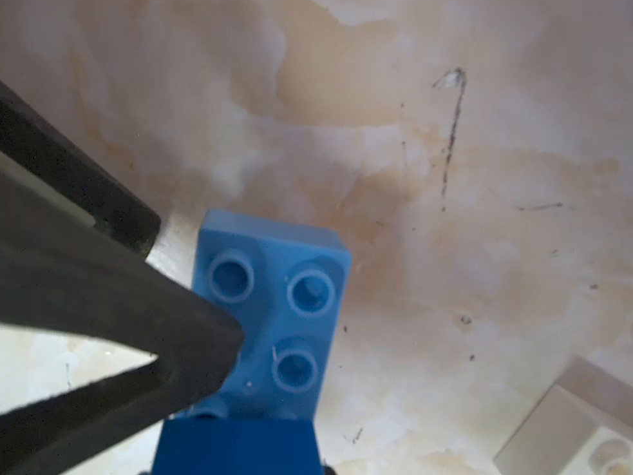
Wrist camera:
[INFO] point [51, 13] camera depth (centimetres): 10.5
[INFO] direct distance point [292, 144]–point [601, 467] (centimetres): 11.6
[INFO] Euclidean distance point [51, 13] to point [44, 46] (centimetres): 0.8
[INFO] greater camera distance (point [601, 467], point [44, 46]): point [601, 467]
